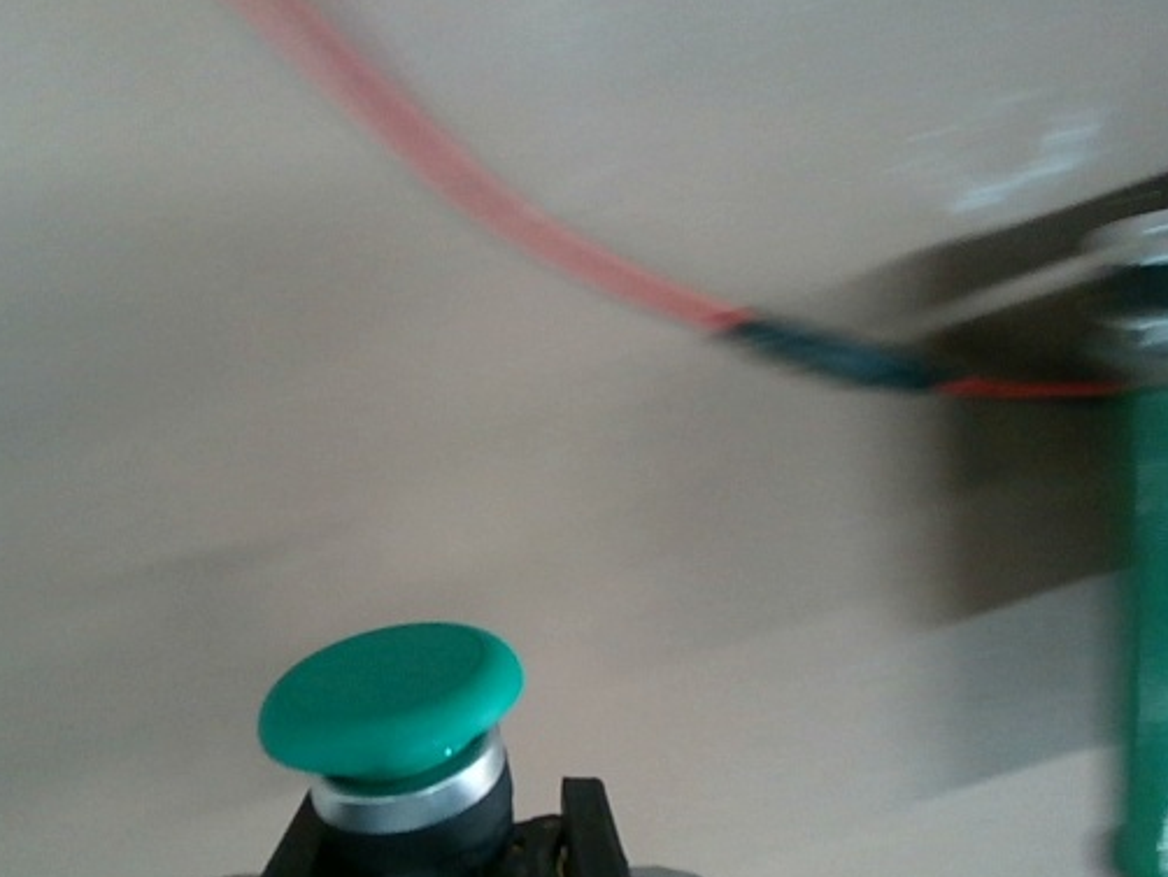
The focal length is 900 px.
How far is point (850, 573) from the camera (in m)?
0.26
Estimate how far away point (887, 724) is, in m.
0.29
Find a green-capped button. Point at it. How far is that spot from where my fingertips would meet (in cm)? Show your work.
Where the fingertips would meet: pixel (458, 830), depth ≈ 16.4 cm
Green-capped button: pixel (392, 701), depth ≈ 13.5 cm
Forward = object depth - fingertip depth = 13.5 - 16.4 = -2.9 cm
Right of the fingertips ≈ -0.8 cm
Down from the fingertips ≈ -3.0 cm
Total distance = √(forward² + right² + down²) = √((-2.9)² + (-0.8)² + (-3.0)²) = 4.2 cm
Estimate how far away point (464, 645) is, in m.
0.15
